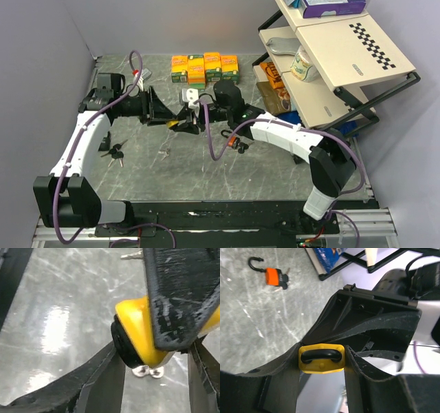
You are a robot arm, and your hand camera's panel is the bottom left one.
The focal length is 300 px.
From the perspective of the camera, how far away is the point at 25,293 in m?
0.420

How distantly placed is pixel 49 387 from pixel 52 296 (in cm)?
33.6

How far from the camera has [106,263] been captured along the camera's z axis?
1.451ft

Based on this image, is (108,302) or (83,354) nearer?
(83,354)

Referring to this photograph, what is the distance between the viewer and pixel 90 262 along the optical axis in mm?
442

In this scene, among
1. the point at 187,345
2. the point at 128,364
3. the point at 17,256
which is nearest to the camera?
the point at 187,345

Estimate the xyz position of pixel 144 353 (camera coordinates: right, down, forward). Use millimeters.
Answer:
(12, 8, 109)

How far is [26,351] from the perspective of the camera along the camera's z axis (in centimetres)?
38.9

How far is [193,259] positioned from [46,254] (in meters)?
0.377

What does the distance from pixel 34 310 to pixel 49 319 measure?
0.078 feet

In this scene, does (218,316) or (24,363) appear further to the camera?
(24,363)

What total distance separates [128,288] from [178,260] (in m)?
0.329

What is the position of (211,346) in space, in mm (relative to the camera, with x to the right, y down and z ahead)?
(135, 22, 393)

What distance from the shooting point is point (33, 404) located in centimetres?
7.7

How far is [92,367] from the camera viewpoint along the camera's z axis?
0.108 m

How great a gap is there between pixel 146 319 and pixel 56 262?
0.357 metres

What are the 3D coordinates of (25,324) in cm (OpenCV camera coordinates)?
(-10.4, -0.8, 40.3)

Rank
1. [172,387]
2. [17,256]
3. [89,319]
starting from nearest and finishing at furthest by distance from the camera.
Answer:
[172,387] → [89,319] → [17,256]

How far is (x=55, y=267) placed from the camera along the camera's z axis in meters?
0.438

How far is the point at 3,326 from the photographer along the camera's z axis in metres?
0.402

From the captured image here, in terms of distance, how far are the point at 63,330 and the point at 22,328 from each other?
0.161ft

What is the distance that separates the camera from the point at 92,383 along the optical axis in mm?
93

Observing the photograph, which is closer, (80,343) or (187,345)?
(187,345)
